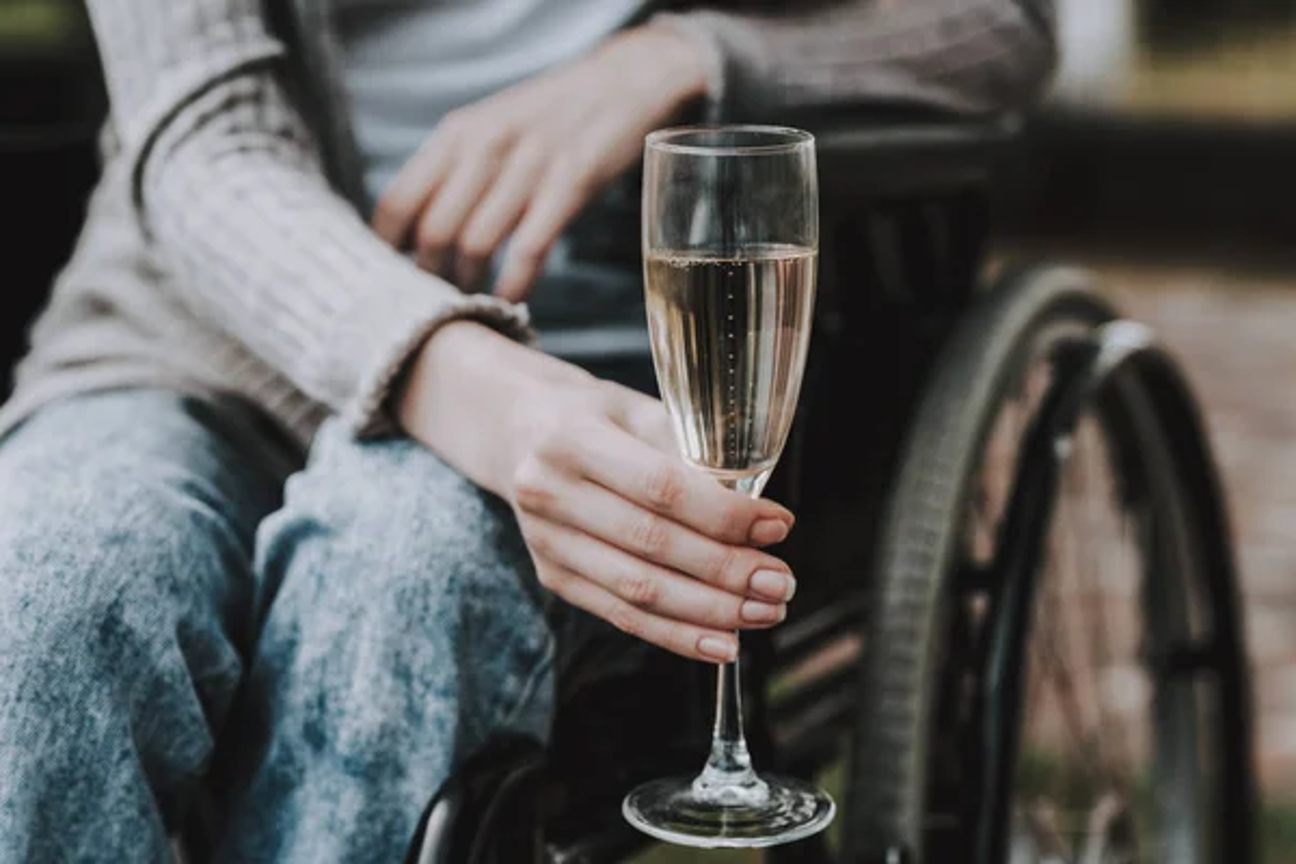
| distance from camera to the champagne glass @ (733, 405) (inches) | 39.0 |
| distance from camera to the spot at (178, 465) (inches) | 44.0 |
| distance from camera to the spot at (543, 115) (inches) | 46.7 |
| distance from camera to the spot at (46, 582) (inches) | 40.6 |
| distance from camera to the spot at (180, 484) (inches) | 43.5 |
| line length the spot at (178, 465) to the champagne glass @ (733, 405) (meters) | 0.227 |
